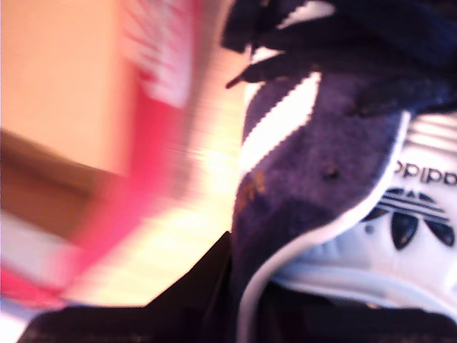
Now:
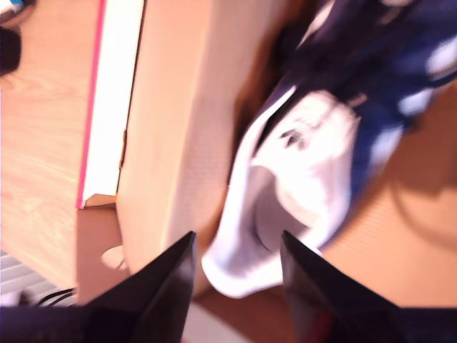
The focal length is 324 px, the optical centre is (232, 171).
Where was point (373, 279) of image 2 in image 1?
[86, 123]
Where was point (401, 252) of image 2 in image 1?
[102, 94]
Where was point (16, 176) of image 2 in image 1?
out of view
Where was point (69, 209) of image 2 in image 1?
out of view
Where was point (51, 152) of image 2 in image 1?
out of view
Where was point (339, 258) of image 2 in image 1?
[59, 109]
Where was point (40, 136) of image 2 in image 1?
out of view
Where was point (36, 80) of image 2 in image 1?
out of view
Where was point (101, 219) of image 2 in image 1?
out of view
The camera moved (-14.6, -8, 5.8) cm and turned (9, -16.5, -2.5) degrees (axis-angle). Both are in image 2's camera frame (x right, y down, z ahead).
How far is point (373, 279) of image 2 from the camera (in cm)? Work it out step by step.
In image 1: (86, 123)
Lens distortion: small
Without the rotation = (86, 123) rotated by (-9, 16.5, 2.5) degrees = (190, 172)
Shift in x = 190 - 373 = -183 px
Pixels from centre = 190 - 232 = -42 px
Depth = (focal length * move right - pixels from centre * move ahead) / shift = (324 * (-14.6) - (-42) * 5.8) / (-183) = (-4730.4 - (-243.6)) / (-183) = -4486.8 / (-183) = 24.5 cm
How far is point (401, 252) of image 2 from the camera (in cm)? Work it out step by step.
In image 1: (102, 94)
Lens distortion: small
Without the rotation = (102, 94) rotated by (-9, 16.5, 2.5) degrees = (206, 147)
Shift in x = 206 - 401 = -195 px
Pixels from centre = 206 - 232 = -26 px
Depth = (focal length * move right - pixels from centre * move ahead) / shift = (324 * (-14.6) - (-26) * 5.8) / (-195) = (-4730.4 - (-150.8)) / (-195) = -4579.6 / (-195) = 23.5 cm
